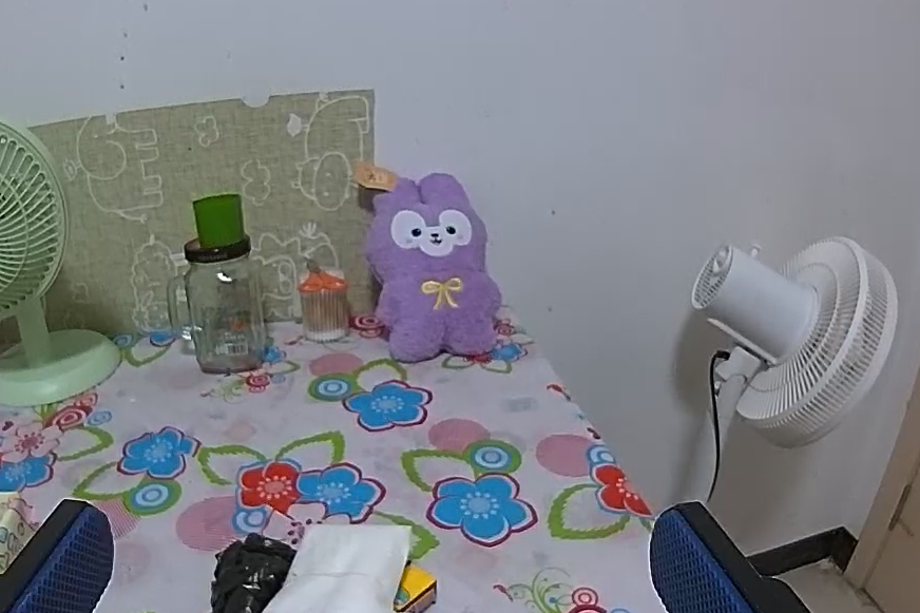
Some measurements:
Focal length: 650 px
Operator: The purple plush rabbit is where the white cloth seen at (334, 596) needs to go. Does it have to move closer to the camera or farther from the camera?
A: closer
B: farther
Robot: B
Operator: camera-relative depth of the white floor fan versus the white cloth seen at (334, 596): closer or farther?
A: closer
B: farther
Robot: B
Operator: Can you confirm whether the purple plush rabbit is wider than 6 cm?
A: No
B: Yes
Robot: B
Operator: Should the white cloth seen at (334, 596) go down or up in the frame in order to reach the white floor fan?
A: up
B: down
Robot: A
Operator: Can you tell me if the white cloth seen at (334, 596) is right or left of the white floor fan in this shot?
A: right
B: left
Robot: B
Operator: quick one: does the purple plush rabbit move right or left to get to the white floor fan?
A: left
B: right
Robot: B
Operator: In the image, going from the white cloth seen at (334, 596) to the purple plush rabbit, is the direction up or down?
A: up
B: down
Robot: A
